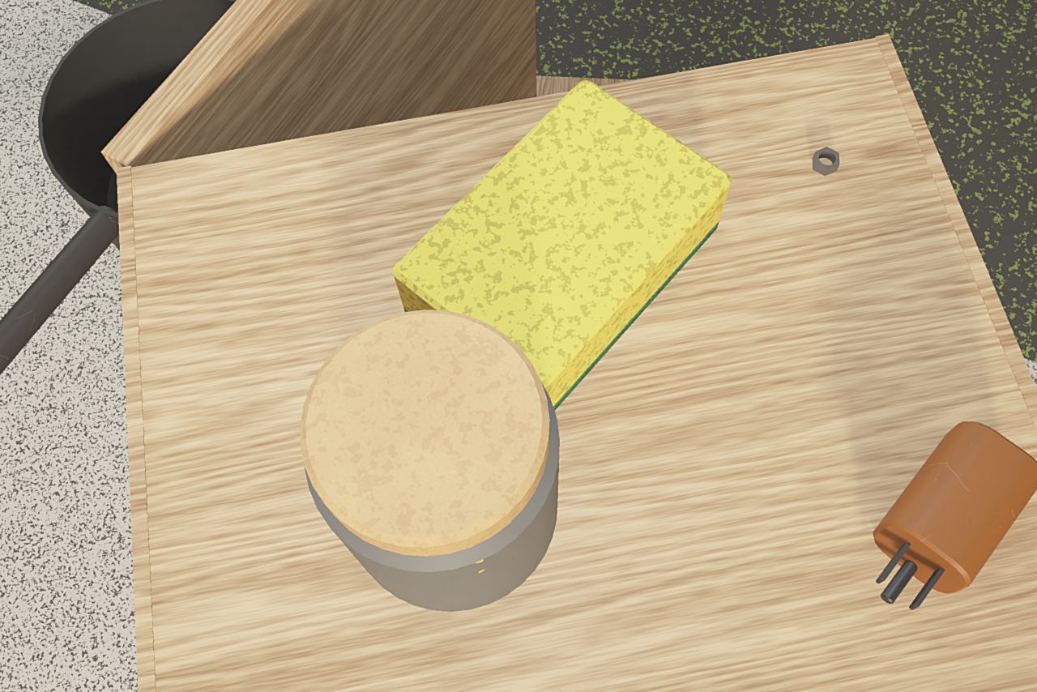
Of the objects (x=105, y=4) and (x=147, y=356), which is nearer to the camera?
(x=147, y=356)

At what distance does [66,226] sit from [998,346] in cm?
71.9

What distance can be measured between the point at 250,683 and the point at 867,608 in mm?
210

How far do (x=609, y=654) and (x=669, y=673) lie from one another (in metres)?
0.021

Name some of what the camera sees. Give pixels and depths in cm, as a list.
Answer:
- nut (827, 155): 41.8 cm
- plug (954, 511): 32.9 cm

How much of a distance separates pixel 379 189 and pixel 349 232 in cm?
2.3

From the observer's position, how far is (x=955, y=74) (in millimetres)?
1852

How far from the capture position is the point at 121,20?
781 millimetres

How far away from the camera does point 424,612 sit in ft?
1.159

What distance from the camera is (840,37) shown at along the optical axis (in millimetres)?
1890

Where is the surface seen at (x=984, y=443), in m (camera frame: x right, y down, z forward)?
(0.154, 0.032, 0.338)

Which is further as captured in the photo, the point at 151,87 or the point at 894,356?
the point at 151,87

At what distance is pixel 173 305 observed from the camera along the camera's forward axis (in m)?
0.402

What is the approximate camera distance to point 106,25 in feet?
2.545

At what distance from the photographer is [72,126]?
78.7 centimetres

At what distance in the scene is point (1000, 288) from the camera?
1.683m

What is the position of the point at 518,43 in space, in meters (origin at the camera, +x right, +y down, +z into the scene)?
(0.000, -0.220, 0.746)

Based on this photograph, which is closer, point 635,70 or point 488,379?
point 488,379
